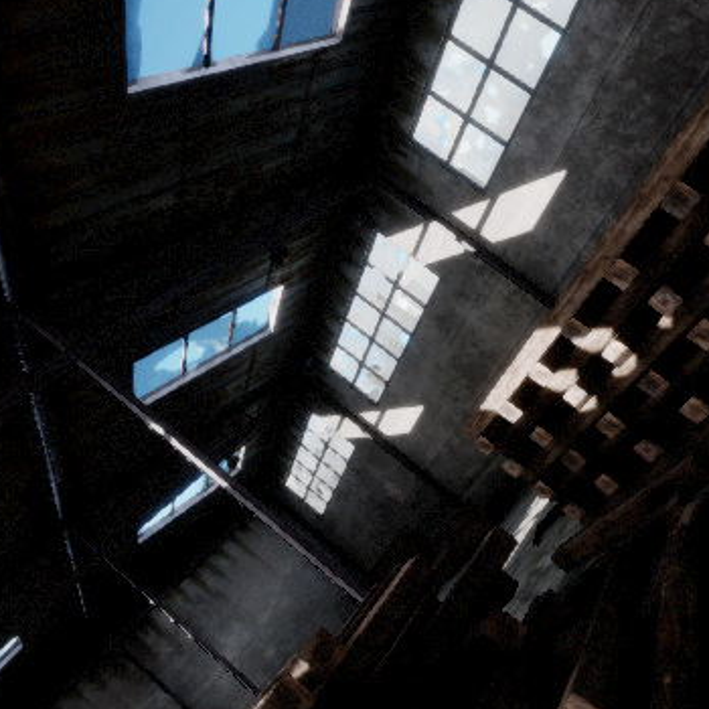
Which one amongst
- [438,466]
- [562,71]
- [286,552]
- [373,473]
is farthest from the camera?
[286,552]

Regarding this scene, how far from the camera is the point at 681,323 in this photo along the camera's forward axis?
592 centimetres

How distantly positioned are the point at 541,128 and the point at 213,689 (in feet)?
66.7

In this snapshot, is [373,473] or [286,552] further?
[286,552]

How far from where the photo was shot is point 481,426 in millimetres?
8257

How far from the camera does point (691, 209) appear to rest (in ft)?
17.7

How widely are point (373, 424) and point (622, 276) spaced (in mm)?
14790

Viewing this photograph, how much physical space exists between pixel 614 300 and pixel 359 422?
14.6 metres

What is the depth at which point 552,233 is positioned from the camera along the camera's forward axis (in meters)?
13.2

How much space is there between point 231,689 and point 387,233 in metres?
16.6

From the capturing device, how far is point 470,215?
14.1m

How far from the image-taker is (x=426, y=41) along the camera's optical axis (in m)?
12.8

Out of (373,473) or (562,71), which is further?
(373,473)

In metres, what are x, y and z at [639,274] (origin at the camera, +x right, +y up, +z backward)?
(2.67, 0.72, -5.98)

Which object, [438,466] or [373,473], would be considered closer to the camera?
[438,466]

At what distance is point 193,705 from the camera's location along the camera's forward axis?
21413 mm

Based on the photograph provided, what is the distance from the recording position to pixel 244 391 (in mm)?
19488

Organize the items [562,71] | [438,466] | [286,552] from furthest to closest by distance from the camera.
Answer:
1. [286,552]
2. [438,466]
3. [562,71]

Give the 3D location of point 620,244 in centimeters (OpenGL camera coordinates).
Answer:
(243, 98, -585)

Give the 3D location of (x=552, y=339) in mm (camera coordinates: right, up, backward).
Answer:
(2126, 138, -6858)

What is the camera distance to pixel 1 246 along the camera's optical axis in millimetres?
9417

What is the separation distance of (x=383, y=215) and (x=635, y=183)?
585 centimetres

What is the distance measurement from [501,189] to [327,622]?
17.9 meters
